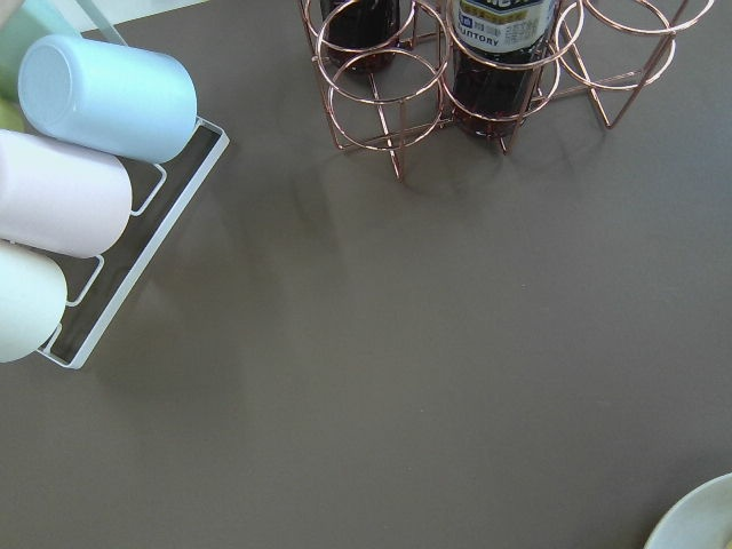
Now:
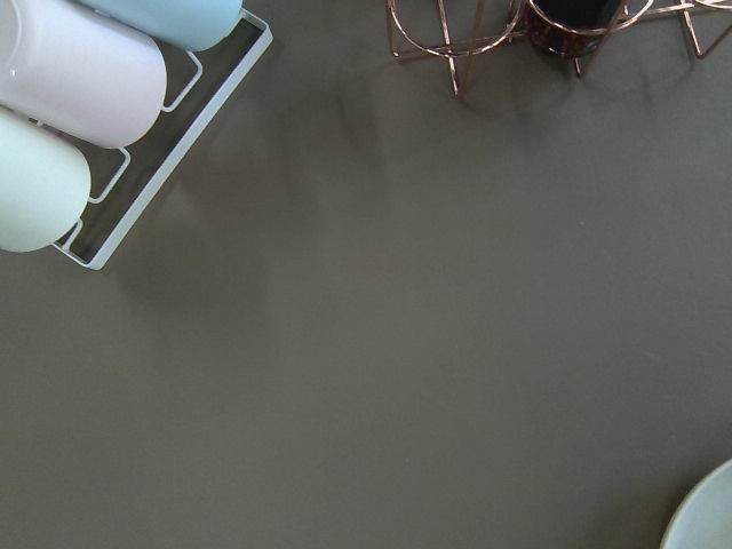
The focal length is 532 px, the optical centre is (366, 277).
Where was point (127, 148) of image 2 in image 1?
[101, 254]
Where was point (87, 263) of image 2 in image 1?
[68, 364]
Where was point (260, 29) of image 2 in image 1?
[217, 133]
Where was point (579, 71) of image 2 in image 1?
[505, 149]
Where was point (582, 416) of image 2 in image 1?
[544, 465]
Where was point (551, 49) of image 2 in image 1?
[478, 133]
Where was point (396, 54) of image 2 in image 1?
[341, 147]
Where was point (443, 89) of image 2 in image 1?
[386, 174]
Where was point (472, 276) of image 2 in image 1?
[429, 341]
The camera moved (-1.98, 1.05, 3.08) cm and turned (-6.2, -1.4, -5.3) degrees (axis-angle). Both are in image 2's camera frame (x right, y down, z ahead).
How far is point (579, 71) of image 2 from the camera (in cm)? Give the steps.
Same point in image 1: (505, 149)
Lens distortion: small
Corrected for the turn = (505, 149) rotated by (6.2, 1.4, 5.3) degrees = (538, 100)
Parallax in x = 538 - 579 = -41 px
Pixels from centre = 538 - 366 = 172 px
Depth = (focal length * move right - pixels from centre * move ahead) / parallax = (532 * (-1.98) - 172 * 3.08) / (-41) = (-1053.36 - 529.76) / (-41) = -1583.12 / (-41) = 38.6 cm
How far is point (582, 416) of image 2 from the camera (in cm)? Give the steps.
Same point in image 1: (544, 465)
Lens distortion: small
Corrected for the turn = (544, 465) rotated by (6.2, 1.4, 5.3) degrees = (537, 419)
Parallax in x = 537 - 582 = -45 px
Pixels from centre = 537 - 366 = 171 px
Depth = (focal length * move right - pixels from centre * move ahead) / parallax = (532 * (-1.98) - 171 * 3.08) / (-45) = (-1053.36 - 526.68) / (-45) = -1580.04 / (-45) = 35.1 cm
